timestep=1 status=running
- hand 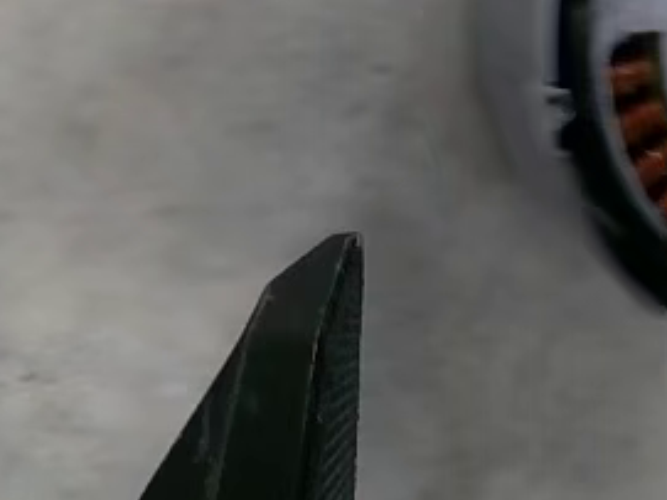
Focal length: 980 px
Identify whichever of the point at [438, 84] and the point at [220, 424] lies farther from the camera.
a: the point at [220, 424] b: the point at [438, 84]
b
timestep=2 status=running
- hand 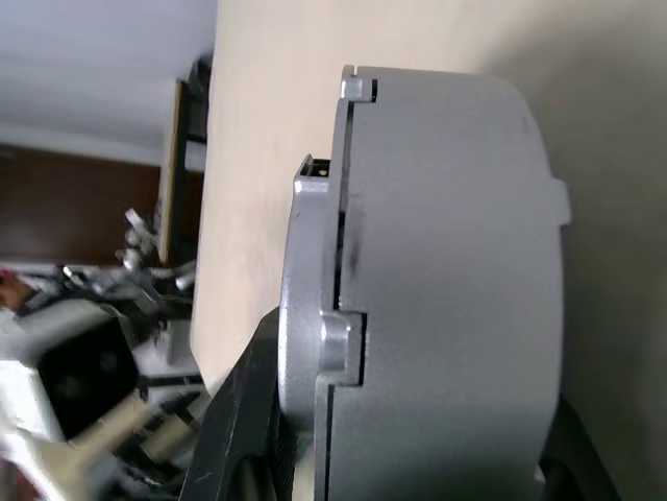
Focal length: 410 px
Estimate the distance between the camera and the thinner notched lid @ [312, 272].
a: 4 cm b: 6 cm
b
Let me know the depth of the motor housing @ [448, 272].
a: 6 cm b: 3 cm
a
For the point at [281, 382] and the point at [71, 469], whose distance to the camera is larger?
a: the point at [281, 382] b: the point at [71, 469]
b
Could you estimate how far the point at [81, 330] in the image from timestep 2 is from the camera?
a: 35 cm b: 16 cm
b
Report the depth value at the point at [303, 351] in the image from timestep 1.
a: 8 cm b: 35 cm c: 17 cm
a
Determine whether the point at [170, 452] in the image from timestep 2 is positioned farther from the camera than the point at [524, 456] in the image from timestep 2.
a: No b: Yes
b
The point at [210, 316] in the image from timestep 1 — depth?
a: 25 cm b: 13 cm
b
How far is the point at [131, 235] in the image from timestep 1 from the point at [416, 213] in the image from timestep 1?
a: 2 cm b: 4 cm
b
